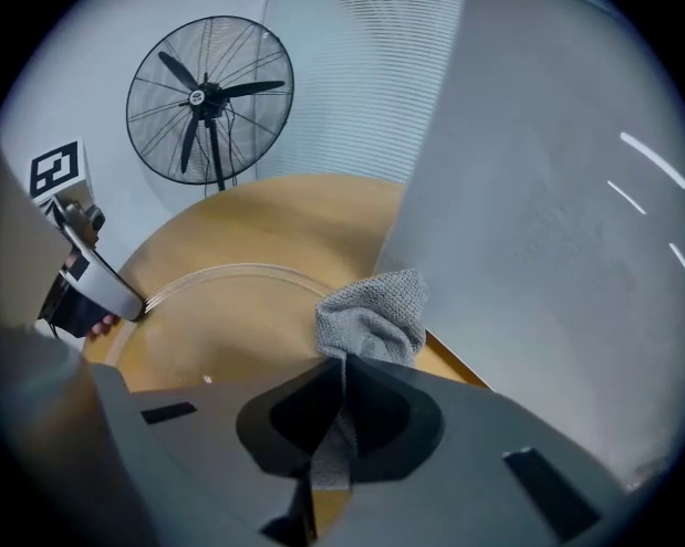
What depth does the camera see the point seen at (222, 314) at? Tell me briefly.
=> 12.2 cm from the camera.
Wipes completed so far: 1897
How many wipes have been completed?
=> 1897 wipes
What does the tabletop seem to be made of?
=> Wood, or a wood-look material
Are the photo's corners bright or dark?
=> Dark
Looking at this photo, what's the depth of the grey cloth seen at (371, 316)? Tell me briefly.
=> 10.2 cm from the camera.
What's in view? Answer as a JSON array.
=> ["fan", "round table", "grey cloth", "gripper", "black and white marker", "hand", "handheld device", "wall"]
